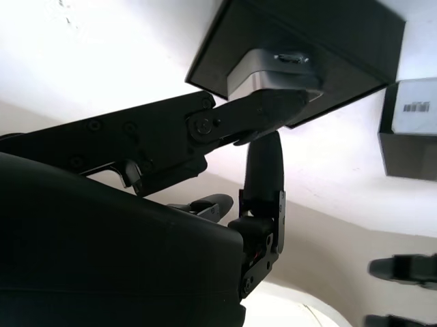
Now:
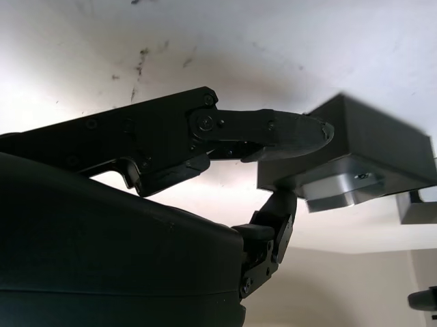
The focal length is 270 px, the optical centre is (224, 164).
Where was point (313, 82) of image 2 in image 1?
out of view
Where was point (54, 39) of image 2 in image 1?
out of view
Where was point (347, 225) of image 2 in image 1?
[348, 185]
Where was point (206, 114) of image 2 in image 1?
on the gripper
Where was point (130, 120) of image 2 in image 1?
on the gripper
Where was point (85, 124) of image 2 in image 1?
on the gripper
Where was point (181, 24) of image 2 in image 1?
out of view
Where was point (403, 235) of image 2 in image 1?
[418, 211]
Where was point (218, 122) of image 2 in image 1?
on the gripper
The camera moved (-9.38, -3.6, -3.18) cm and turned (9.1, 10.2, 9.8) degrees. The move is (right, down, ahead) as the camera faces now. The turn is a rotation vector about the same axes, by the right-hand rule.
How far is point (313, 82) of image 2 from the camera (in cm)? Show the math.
In image 1: out of view, so can't triangulate
Depth ≈ 14.4 cm
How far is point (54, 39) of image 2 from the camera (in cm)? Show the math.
In image 1: out of view, so can't triangulate
Depth ≈ 13.2 cm
